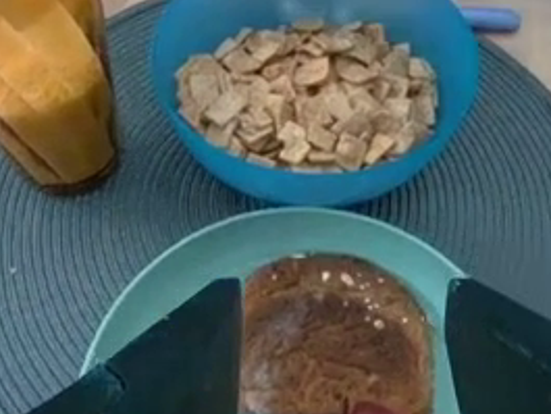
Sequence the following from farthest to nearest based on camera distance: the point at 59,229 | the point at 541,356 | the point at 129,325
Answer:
the point at 59,229 > the point at 129,325 > the point at 541,356

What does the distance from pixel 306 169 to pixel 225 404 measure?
26.3cm

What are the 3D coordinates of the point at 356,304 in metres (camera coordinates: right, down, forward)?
(0.039, 0.046, 0.321)

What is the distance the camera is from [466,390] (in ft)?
0.313

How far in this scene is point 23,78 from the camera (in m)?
0.293

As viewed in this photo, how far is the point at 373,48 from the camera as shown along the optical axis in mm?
384

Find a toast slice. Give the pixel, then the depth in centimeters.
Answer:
[329,335], 31.6 centimeters

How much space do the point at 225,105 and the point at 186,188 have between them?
0.182ft

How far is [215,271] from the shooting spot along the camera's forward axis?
33.8 cm

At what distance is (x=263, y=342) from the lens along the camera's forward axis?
0.315m

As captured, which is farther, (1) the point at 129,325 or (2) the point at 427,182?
(2) the point at 427,182

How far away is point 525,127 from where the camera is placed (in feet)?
1.332

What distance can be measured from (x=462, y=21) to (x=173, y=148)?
0.181 meters

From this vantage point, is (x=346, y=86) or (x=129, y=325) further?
(x=346, y=86)

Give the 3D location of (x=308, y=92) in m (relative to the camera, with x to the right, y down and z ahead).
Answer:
(0.018, -0.064, 0.372)

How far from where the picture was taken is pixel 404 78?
0.380m

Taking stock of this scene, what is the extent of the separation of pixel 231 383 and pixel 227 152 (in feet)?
0.766

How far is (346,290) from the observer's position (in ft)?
1.065
